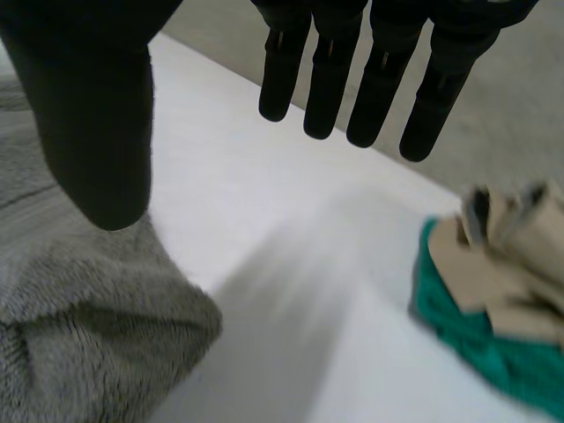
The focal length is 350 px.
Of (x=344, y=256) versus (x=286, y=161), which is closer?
(x=344, y=256)

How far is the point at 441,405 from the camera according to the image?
0.25 meters

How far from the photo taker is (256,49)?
67.7 centimetres

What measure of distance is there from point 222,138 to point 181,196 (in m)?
0.14

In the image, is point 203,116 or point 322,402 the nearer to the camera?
point 322,402

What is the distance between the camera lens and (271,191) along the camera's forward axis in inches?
15.13

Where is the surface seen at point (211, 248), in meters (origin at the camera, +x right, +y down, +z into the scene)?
(-0.056, 0.033, 0.292)

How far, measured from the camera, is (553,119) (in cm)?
52.6

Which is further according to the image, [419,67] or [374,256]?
[419,67]

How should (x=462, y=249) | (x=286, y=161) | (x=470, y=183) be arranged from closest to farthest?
(x=462, y=249) < (x=286, y=161) < (x=470, y=183)

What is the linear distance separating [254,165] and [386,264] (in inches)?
7.41

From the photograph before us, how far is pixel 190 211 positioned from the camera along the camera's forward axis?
0.32 metres

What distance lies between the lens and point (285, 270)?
30.1cm

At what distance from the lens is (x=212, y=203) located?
33.4 centimetres

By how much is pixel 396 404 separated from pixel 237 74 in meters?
0.64

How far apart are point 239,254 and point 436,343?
18.5 cm

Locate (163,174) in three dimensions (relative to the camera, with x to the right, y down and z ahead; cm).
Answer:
(-11.3, -3.3, 34.1)

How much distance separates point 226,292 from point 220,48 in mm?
593

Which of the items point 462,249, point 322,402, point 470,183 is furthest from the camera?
point 470,183

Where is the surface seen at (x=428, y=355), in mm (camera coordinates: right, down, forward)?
(123, 120, 282)

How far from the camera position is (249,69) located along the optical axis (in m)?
0.70

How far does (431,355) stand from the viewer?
28.3 cm

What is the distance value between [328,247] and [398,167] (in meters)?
0.34
